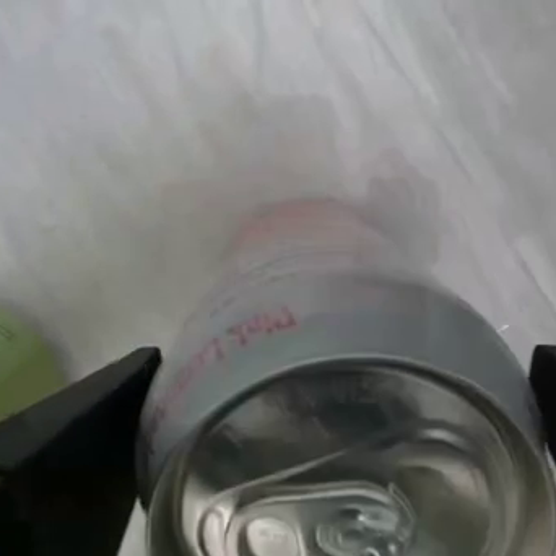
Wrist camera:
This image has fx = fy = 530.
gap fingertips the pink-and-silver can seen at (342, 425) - 3.5 cm
